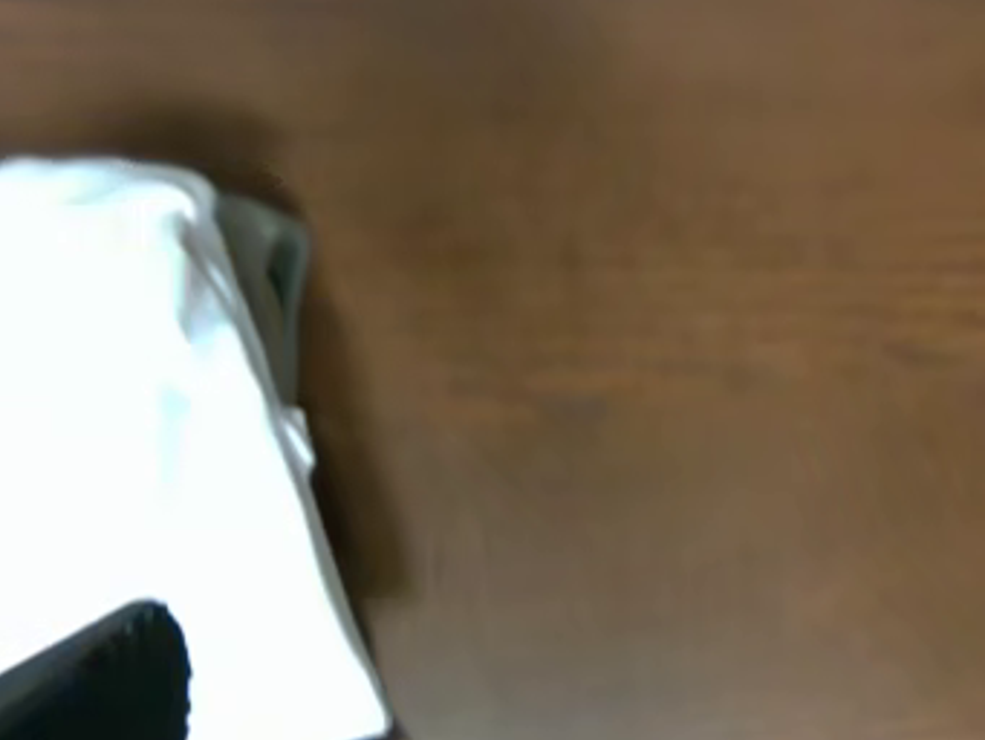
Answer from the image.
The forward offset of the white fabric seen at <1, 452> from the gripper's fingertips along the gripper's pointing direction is 6.2 in.
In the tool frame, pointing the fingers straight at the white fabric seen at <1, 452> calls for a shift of 7.1 in left and 3.4 in down.
